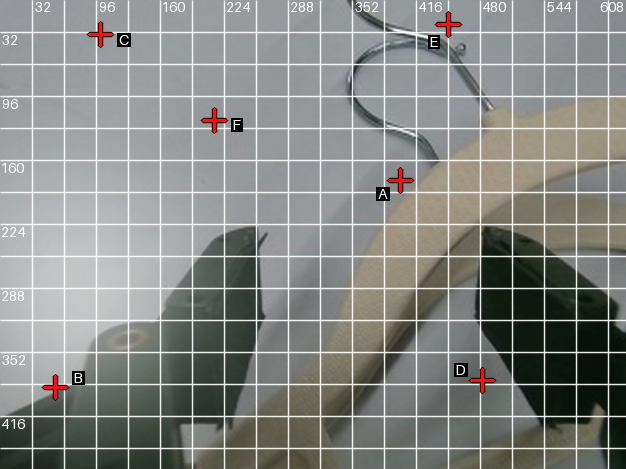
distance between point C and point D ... 20.1 cm
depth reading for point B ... 12.4 cm
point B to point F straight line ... 10.3 cm
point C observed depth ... 18.6 cm
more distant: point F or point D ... point F
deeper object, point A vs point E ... point E
